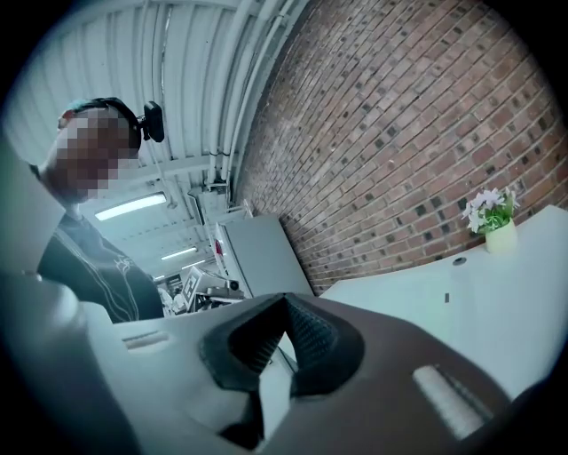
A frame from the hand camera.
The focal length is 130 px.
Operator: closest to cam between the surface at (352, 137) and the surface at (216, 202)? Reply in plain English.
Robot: Comparing the surface at (352, 137) with the surface at (216, 202), the nearer to the camera is the surface at (352, 137).
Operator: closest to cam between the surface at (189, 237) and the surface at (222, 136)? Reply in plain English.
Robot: Comparing the surface at (189, 237) with the surface at (222, 136), the nearer to the camera is the surface at (222, 136).
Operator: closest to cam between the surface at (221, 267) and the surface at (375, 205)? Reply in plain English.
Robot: Comparing the surface at (221, 267) with the surface at (375, 205), the nearer to the camera is the surface at (375, 205).
